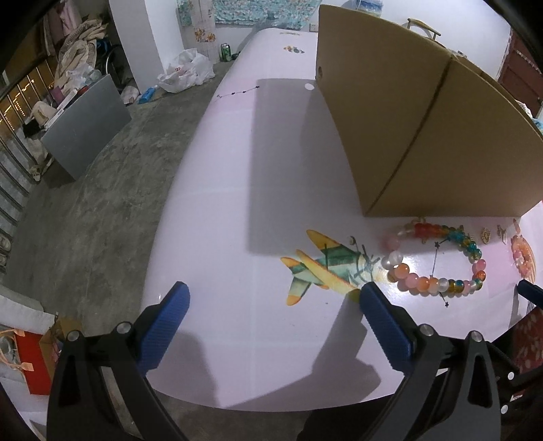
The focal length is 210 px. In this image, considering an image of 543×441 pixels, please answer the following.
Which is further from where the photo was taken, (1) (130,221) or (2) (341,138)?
(1) (130,221)

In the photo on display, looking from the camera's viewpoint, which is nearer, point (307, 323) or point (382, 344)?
point (382, 344)

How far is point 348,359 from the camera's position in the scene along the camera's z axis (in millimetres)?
91

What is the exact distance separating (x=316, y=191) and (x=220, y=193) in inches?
2.57

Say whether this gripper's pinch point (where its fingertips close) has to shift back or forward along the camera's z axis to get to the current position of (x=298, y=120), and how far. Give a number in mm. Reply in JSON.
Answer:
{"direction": "forward", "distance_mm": 40}

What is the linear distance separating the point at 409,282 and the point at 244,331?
10.2 centimetres

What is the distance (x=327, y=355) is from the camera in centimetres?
9.3

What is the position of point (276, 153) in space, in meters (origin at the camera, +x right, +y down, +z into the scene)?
(0.004, -0.057, 0.152)

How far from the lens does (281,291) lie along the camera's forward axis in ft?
0.36

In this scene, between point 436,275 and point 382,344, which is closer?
point 382,344

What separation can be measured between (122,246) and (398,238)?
2.603ft

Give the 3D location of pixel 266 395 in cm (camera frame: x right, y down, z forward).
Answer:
(-0.2, 8.8, 8.4)

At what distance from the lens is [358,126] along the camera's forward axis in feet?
0.39

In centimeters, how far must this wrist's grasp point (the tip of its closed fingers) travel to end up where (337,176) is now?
8.8

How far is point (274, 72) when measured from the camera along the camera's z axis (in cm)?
22.5

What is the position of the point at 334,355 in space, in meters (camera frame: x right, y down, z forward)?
(0.033, 0.067, 0.093)

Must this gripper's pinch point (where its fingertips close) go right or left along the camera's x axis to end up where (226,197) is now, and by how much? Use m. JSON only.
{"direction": "left", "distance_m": 0.029}

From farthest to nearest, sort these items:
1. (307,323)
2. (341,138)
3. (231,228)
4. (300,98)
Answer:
1. (300,98)
2. (341,138)
3. (231,228)
4. (307,323)

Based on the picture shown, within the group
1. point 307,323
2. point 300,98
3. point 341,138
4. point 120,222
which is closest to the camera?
point 307,323

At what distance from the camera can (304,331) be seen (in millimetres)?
99

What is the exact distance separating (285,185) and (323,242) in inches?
1.83

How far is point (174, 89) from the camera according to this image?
3.353 feet

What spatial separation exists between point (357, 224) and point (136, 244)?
71.7 centimetres

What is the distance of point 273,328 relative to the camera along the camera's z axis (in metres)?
0.10

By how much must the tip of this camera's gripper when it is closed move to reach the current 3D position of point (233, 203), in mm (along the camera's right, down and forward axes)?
(-24, -52, 4)

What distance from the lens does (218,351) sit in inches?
3.75

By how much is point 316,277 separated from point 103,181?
108.1 centimetres
